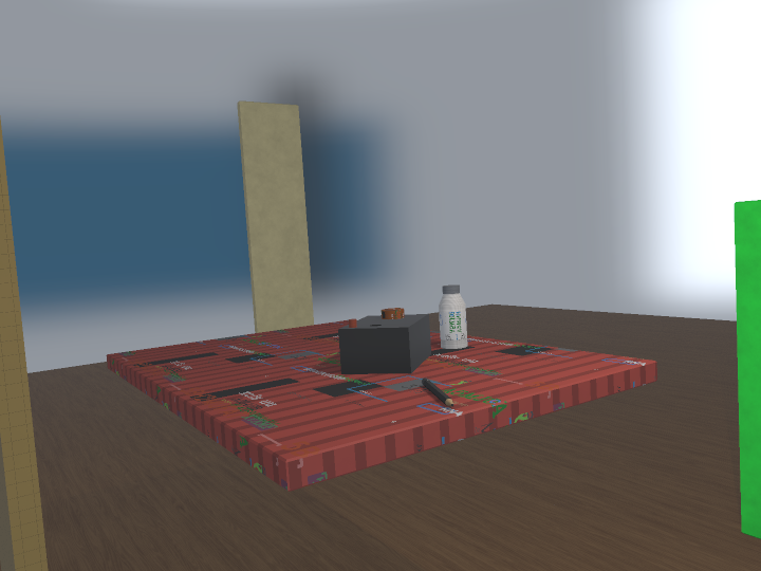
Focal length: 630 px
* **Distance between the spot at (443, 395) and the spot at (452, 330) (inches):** 14.0 inches
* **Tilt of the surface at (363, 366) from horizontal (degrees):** 90°
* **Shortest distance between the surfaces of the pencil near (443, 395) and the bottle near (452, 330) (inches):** 10.3 inches
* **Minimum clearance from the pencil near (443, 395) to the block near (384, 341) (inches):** 3.0 inches
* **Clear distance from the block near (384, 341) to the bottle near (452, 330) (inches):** 2.0 inches
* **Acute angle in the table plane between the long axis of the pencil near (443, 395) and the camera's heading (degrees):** 10°
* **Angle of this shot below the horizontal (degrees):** 4°
